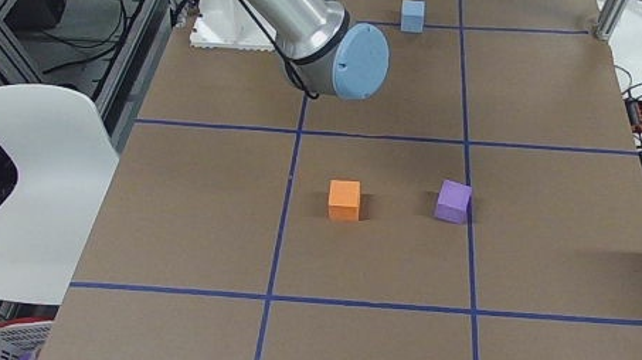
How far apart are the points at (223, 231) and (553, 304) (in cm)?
68.1
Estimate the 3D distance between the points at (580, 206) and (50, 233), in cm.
145.5
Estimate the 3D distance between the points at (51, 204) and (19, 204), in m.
0.09
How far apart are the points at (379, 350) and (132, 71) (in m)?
2.00
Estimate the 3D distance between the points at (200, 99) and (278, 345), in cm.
64.5
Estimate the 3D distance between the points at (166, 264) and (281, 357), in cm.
30.8
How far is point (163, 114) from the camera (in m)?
1.28
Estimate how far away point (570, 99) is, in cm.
131.2
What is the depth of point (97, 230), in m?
1.11
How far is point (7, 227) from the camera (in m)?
1.54
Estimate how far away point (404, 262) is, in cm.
105.9
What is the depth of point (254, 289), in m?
1.03
